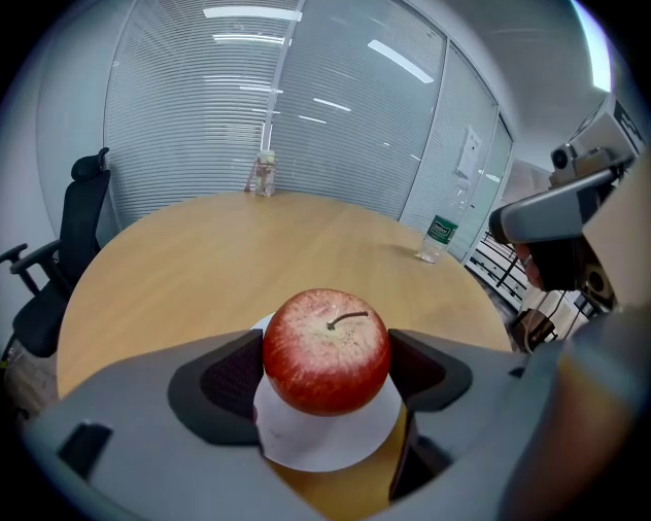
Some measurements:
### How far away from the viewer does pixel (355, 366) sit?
about 7.0 centimetres

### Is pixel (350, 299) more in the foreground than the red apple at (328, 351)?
nope

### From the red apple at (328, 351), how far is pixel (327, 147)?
about 96.1 centimetres

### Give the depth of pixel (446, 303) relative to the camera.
about 23.5 centimetres

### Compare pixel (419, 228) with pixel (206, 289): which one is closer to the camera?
pixel (206, 289)

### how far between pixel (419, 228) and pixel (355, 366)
about 160.3 centimetres

